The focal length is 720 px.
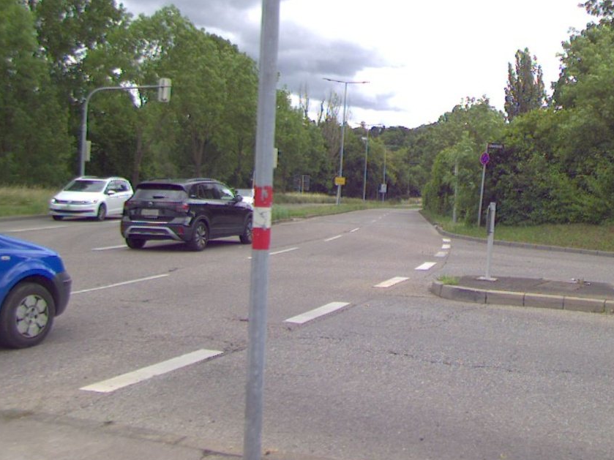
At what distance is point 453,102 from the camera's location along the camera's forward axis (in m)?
58.8

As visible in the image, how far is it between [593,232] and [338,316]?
14078 millimetres

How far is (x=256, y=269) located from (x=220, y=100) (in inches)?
2076

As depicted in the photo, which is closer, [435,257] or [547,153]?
[435,257]

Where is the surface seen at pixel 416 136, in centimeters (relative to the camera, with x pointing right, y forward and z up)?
(1200, 7769, 981)

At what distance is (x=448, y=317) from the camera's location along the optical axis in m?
8.01

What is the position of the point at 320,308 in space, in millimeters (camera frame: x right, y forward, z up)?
(179, 8660, -885)

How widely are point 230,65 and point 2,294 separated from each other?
4975 cm

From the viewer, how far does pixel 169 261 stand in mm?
13704

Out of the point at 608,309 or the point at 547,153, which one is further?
the point at 547,153

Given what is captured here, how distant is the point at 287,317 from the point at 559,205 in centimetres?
1601

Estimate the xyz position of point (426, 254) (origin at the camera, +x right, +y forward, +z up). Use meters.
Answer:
(2.69, 15.95, -0.54)

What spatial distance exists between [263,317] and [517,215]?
57.3 ft

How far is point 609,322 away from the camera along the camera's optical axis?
7.69m

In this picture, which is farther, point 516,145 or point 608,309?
point 516,145

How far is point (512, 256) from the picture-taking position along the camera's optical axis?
1602 cm

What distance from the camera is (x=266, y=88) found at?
3.13 metres

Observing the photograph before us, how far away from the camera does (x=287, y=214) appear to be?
1307 inches

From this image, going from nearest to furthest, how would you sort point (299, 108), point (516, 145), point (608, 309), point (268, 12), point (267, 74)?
point (268, 12) → point (267, 74) → point (608, 309) → point (516, 145) → point (299, 108)

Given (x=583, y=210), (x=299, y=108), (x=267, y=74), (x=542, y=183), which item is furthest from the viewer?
(x=299, y=108)

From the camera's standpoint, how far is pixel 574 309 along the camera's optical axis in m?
8.42

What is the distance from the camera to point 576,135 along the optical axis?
22.5 meters

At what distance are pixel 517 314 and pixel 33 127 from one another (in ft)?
182
